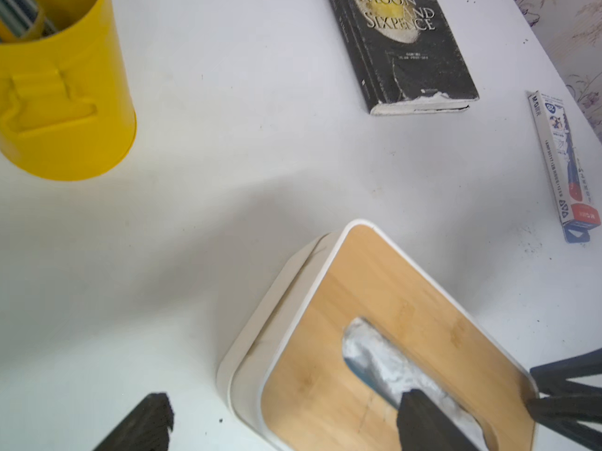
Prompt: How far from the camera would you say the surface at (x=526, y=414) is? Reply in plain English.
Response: Maybe 20.5 centimetres.

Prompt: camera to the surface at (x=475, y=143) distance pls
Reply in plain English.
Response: About 39.2 centimetres.

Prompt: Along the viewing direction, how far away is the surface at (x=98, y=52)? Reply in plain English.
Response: Looks like 15.1 centimetres.

